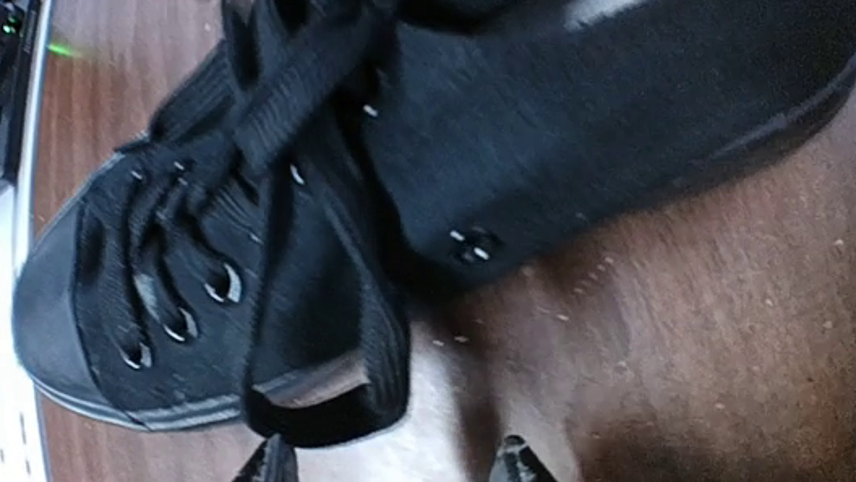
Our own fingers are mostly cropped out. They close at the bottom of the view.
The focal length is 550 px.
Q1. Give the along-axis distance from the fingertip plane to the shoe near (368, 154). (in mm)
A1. 16 millimeters.

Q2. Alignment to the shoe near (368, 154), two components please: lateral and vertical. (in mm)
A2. 4 millimeters to the left, then 55 millimeters up.

